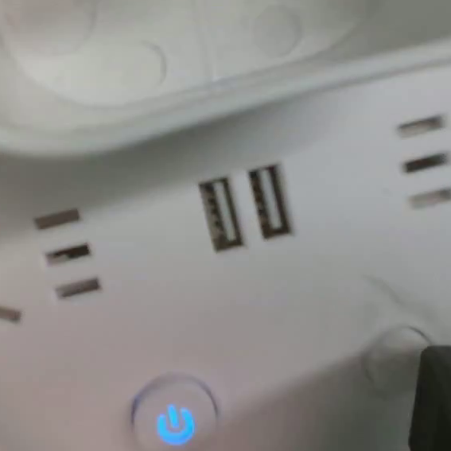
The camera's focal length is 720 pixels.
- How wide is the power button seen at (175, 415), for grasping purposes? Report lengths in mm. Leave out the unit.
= 15
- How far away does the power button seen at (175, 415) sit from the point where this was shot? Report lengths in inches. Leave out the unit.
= 5.2
